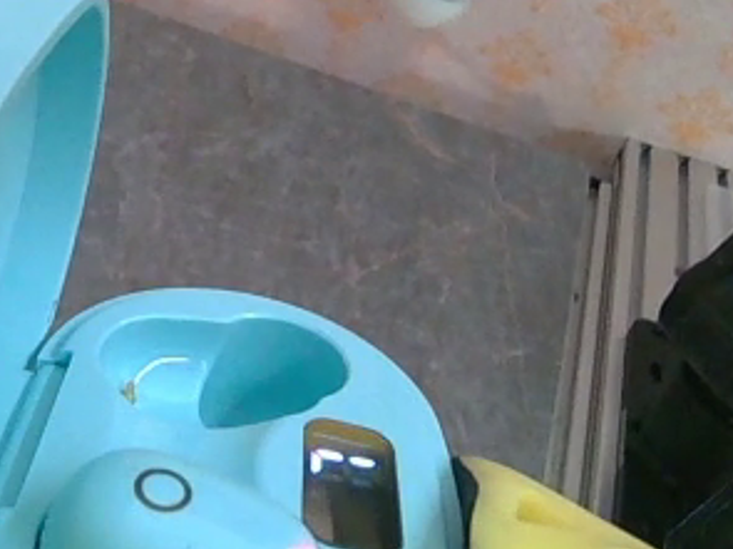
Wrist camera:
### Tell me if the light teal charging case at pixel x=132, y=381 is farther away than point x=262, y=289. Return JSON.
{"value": false}

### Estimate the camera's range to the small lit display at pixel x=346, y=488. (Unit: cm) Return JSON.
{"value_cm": 8.4}

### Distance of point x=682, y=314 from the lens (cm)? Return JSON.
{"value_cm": 50.3}

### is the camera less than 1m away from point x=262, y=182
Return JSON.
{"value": true}

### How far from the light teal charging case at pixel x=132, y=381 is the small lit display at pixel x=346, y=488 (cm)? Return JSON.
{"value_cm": 2.5}

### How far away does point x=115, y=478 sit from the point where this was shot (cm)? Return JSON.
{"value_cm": 6.9}

